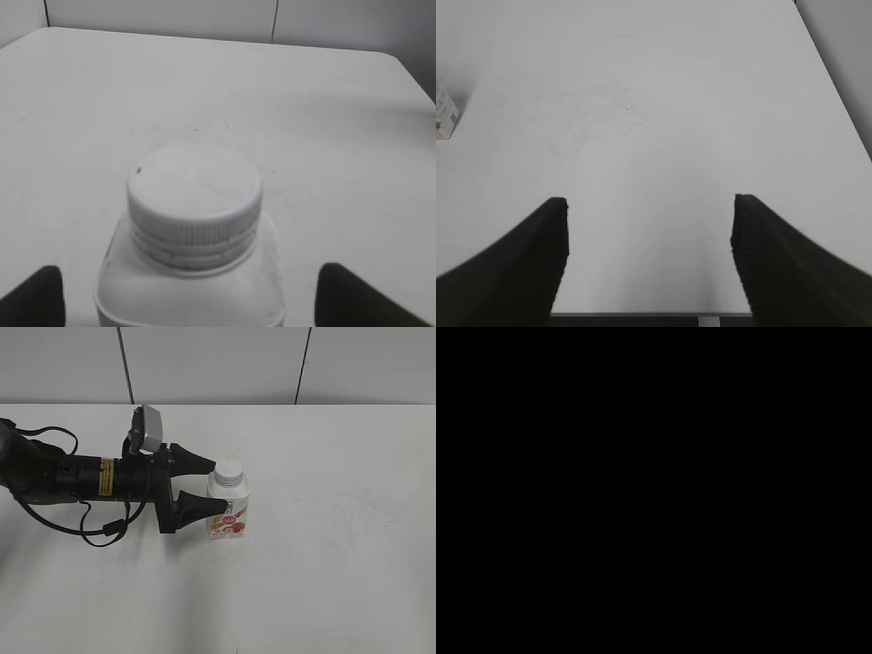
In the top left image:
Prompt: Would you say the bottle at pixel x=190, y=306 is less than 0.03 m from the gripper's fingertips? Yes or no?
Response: Yes

